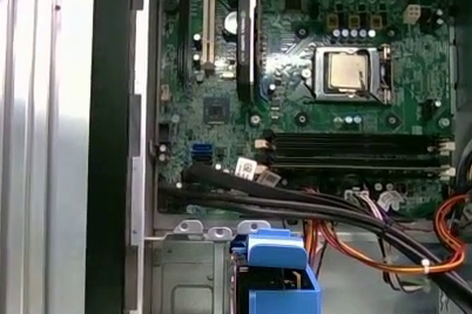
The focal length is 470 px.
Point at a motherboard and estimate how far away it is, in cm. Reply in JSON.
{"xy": [305, 76], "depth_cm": 38.8}
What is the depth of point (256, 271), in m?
0.136
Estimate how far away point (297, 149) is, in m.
0.375
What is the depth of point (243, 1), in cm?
32.1
